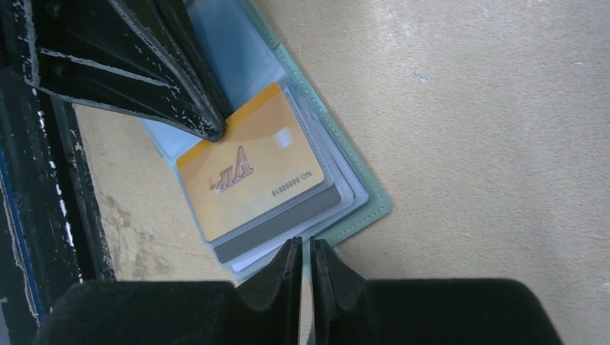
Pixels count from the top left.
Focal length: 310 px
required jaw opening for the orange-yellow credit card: 50 mm
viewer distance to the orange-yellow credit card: 168 mm
